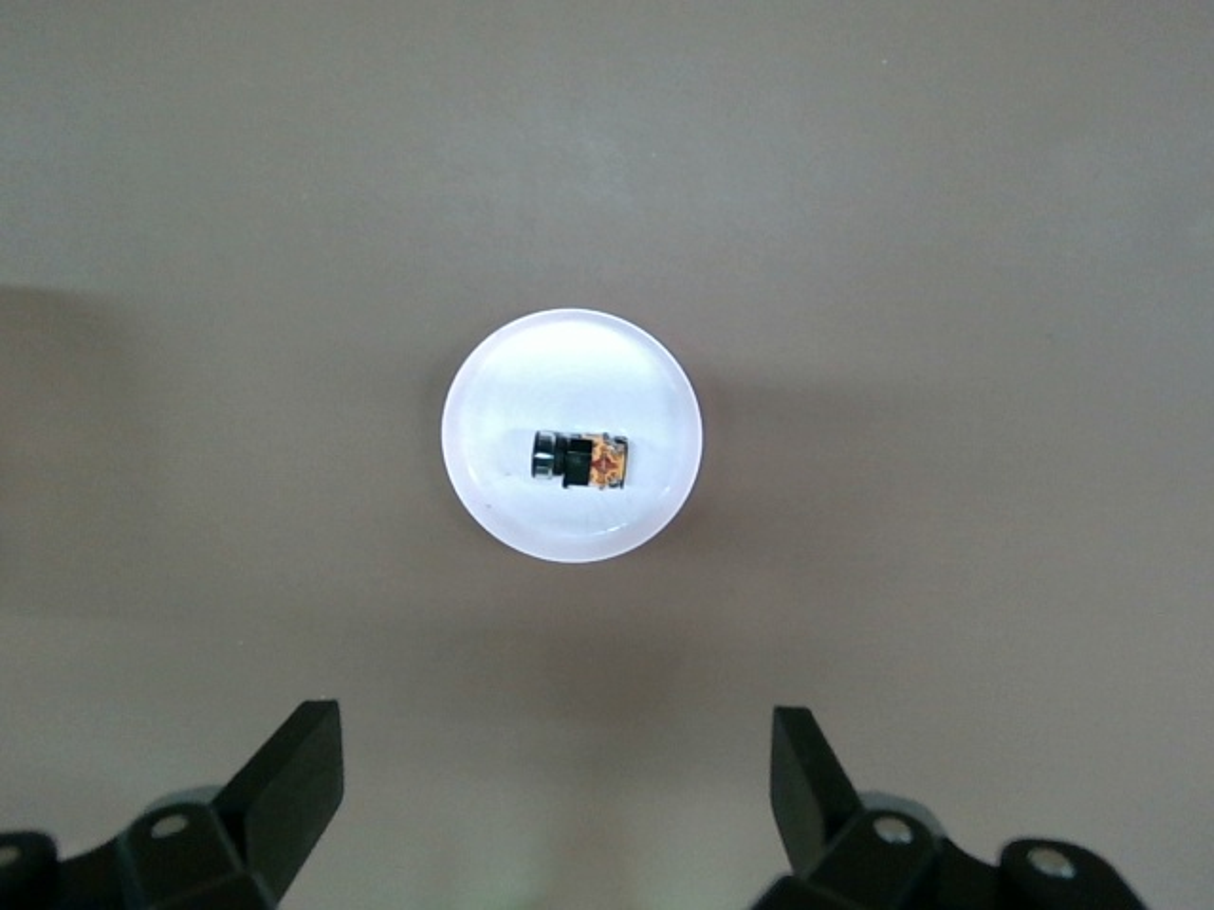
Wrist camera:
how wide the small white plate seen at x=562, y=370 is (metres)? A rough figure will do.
Around 0.18 m across.
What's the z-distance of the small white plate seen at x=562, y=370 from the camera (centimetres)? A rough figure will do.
53 cm, roughly.
